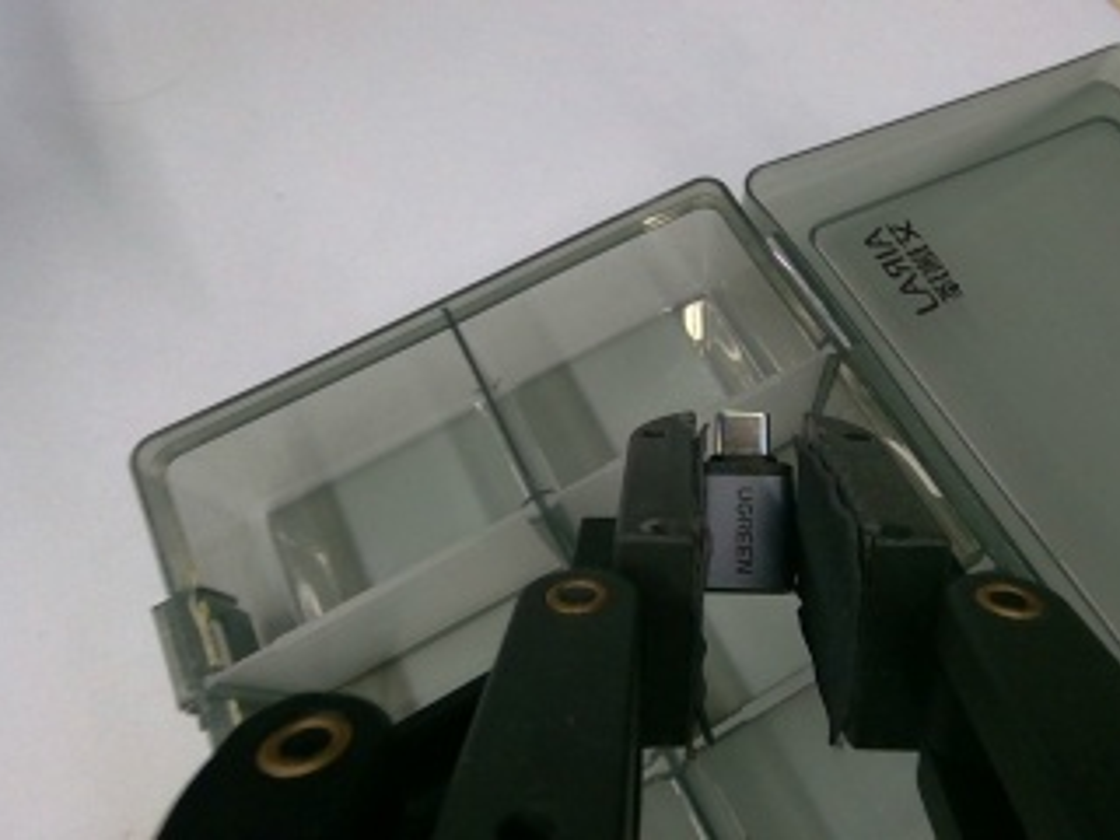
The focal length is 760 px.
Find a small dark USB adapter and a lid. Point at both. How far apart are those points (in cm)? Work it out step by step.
Small dark USB adapter: at (747, 481), depth ≈ 9.0 cm
Lid: at (1118, 323), depth ≈ 19.0 cm
Offset across the image ≈ 10.8 cm
Depth offset = 19.0 - 9.0 = 10.0 cm
Straight-line distance = √(offset across the image² + depth offset²) = √(10.8² + 10.0²) = 14.7 cm
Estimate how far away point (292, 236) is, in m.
0.21
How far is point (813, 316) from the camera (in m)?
0.16
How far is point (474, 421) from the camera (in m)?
0.19
